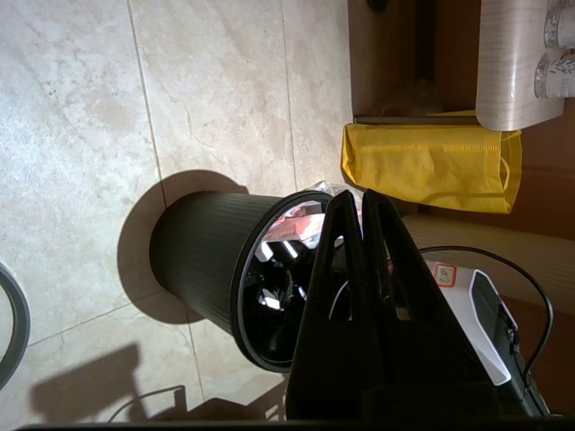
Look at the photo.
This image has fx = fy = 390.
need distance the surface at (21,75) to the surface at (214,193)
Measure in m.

It comes to 0.298 m.

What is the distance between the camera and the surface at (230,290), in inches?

It's roughly 18.5 in from the lens.

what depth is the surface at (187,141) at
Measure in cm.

68.0 cm, roughly.

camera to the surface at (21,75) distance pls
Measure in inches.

The depth is 20.2 in.

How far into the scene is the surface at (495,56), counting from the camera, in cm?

About 63.4 cm.

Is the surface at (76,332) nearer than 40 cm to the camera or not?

nope

